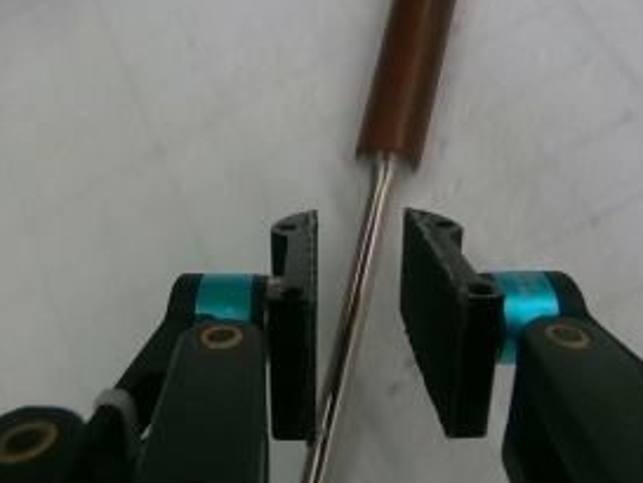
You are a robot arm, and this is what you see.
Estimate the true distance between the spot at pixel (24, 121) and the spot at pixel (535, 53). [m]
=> 0.162 m
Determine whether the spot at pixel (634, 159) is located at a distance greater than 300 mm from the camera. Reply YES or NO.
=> NO
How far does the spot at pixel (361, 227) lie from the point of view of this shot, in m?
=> 0.127 m
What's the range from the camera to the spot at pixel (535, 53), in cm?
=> 14.3 cm
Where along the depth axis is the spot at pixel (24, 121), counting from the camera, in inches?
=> 6.6 in
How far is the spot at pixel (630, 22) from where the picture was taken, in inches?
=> 5.5 in
